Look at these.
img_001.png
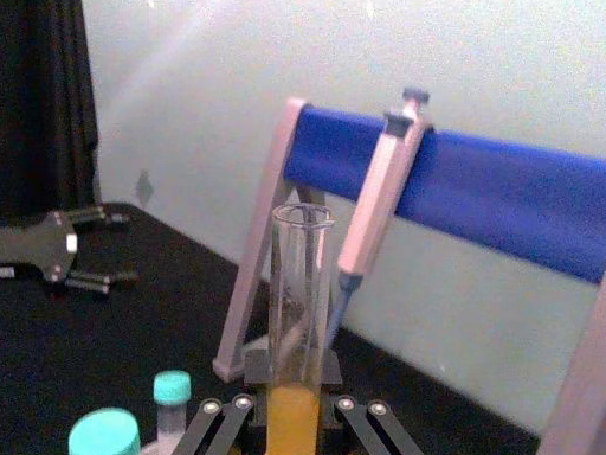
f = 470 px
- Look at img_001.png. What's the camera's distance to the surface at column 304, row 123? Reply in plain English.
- The distance between the lens and the surface at column 304, row 123 is 41.3 cm.
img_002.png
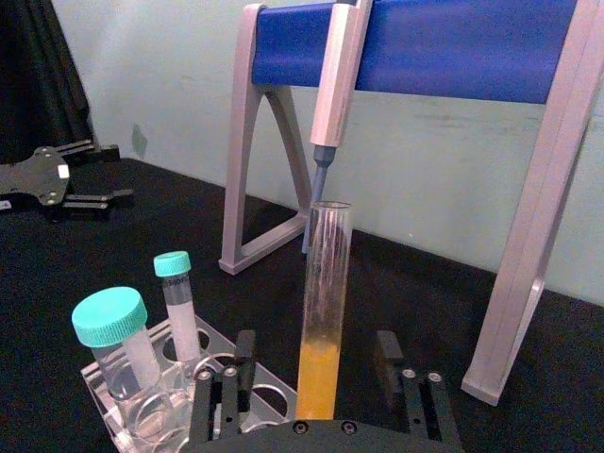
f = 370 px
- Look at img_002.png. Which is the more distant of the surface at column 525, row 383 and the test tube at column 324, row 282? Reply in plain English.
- Between the surface at column 525, row 383 and the test tube at column 324, row 282, the greater distance from the camera belongs to the surface at column 525, row 383.
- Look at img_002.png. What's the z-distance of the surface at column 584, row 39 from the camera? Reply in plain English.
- Seen from the camera, the surface at column 584, row 39 lies at a depth of 20.0 cm.
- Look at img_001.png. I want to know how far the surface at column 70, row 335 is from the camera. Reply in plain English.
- The surface at column 70, row 335 has a depth from the camera of 50.5 cm.
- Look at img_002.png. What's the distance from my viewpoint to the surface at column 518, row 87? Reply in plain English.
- Seen from the camera, the surface at column 518, row 87 lies at a depth of 22.7 cm.
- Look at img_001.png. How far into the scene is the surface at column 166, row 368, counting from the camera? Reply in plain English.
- Relative to the camera, the surface at column 166, row 368 sits at a depth of 47.1 cm.
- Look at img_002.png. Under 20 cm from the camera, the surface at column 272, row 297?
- no
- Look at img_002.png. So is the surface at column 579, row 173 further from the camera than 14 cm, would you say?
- yes
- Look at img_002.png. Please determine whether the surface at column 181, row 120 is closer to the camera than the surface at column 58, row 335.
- no
